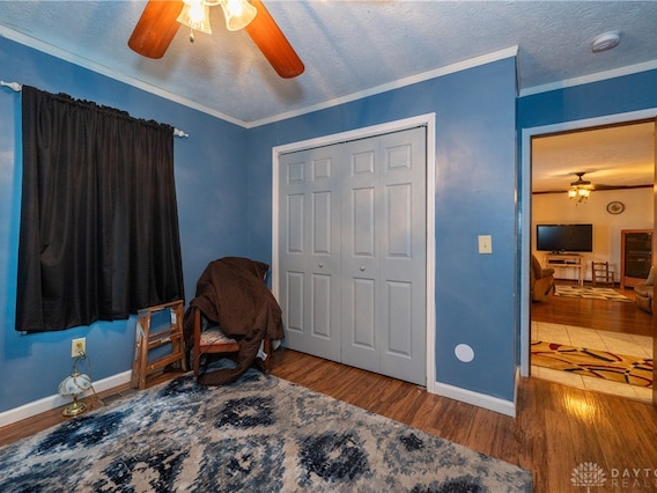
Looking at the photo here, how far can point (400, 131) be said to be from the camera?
2343mm

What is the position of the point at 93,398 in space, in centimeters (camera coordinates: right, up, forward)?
(-168, -108, 209)

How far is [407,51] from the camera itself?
6.44 feet

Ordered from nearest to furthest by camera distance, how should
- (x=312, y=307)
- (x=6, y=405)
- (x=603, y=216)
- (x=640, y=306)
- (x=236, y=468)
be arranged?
(x=236, y=468) < (x=6, y=405) < (x=312, y=307) < (x=640, y=306) < (x=603, y=216)

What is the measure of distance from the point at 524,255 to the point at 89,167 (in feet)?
11.2

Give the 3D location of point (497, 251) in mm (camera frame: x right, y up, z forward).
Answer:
(1153, -34, 1981)

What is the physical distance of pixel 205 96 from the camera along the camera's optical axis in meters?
2.64

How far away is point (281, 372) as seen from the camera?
254cm

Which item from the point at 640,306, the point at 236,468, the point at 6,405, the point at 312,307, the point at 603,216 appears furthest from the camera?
the point at 603,216

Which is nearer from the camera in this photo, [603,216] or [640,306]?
[640,306]

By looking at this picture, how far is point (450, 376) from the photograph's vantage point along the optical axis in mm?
2161

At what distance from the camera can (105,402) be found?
6.70 ft

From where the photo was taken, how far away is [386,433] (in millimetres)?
1738

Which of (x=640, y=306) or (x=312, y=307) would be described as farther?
(x=640, y=306)

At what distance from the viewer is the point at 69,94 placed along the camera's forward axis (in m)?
2.03

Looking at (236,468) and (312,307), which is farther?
(312,307)

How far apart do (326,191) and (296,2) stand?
1.43 m

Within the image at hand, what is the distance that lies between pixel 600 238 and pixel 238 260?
8.89 m

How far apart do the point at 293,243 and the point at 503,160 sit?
1.93 m

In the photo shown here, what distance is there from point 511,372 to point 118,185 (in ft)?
10.2

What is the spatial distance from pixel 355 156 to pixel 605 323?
425 cm

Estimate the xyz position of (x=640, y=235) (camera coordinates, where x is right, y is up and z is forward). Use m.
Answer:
(7.10, 0.25, 6.62)

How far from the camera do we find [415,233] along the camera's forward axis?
7.51 ft
